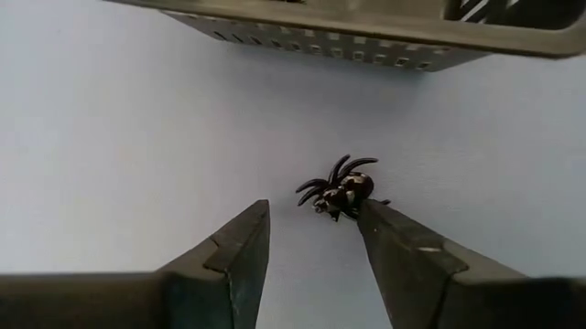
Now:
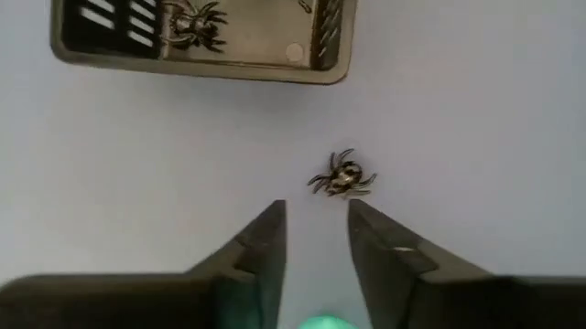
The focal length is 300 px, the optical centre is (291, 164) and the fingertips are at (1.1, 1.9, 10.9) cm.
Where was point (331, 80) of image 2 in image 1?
[565, 51]
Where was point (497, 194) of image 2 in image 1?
out of view
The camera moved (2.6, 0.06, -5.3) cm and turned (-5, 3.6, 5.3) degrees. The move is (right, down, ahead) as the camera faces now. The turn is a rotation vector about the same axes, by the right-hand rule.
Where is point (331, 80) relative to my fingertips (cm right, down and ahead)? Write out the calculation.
Same point in image 1: (565, 51)
Lens distortion: small
With the camera's turn undone = (565, 51) rotated by (5, -3.6, -5.3) degrees = (530, 3)
Disparity in x = 530 - 331 = 199 px
Pixels from centre = 530 - 291 = 239 px
Depth = (focal length × move right - pixels from centre × move ahead) / disparity = (300 × 2.6 - 239 × (-5.3)) / 199 = (780 - (-1266.7)) / 199 = 2046.7 / 199 = 10.3 cm
Right of the camera = (x - centre x) × depth / focal length = (331 - 291) × 10.3 / 300 = 1.4 cm
Down from the camera = (y - centre y) × depth / focal length = (80 - 164) × 10.3 / 300 = -2.9 cm
Offset = (right, down, depth) - fingertips = (1.4, -2.9, 10.3) - (1.1, 1.9, 10.9) = (0.3, -4.8, -0.6) cm
Between the fingers? no
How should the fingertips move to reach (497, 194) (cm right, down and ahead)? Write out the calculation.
Same point in image 1: out of view, so can't triangulate
Depth by eye ≈ 15.2 cm
Right of the camera ≈ 10.6 cm
Down from the camera ≈ 1.5 cm
Offset = (right, down, depth) - fingertips = (10.6, 1.5, 15.2) - (1.1, 1.9, 10.9) = (9.5, -0.4, 4.3) cm
Between the fingers? no
